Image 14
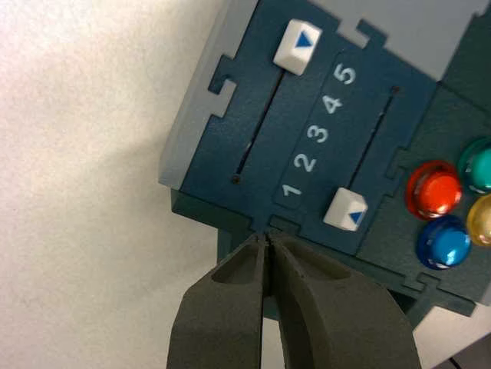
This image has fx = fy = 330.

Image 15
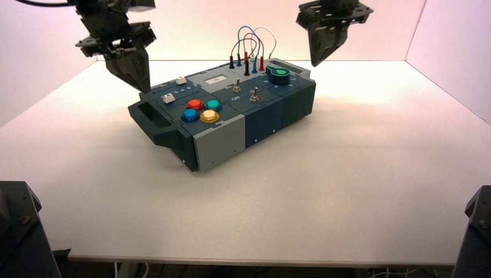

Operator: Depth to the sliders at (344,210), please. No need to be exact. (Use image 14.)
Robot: 7 inches
